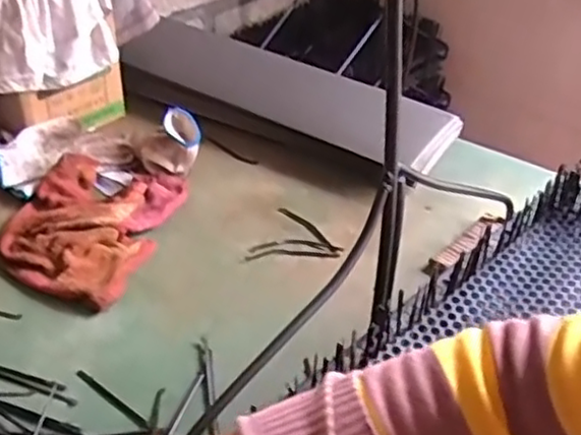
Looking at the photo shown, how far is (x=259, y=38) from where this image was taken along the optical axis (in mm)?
1704

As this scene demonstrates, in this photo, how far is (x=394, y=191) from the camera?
1.648ft

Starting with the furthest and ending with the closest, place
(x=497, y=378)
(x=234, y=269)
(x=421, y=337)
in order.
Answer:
(x=234, y=269) → (x=421, y=337) → (x=497, y=378)

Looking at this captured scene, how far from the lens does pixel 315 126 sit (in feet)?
3.541

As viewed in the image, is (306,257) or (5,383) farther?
(306,257)

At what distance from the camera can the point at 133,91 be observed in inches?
42.08

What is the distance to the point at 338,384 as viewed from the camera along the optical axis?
1.096 ft

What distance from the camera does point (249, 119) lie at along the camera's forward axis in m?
0.982

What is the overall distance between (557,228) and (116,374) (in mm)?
442

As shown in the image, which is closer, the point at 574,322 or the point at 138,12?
the point at 574,322

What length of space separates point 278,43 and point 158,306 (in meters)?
1.131

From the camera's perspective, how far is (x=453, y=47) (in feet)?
5.998

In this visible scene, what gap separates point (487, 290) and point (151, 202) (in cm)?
43.8

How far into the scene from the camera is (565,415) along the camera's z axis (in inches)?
11.62

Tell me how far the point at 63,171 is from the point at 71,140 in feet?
0.335

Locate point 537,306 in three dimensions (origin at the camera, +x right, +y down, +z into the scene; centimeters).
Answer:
(21.0, 7.6, 59.1)

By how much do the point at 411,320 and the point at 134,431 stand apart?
0.246m

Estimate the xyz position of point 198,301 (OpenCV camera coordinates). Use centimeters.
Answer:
(-9.4, 8.6, 71.6)

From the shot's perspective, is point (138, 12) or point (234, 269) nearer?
point (234, 269)

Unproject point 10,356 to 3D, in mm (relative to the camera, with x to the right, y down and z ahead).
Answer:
(-260, 129, 648)

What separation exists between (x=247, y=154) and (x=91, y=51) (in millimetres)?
245

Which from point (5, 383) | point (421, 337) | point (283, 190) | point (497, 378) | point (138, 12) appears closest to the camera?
point (497, 378)

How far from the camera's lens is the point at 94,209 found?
0.795 meters
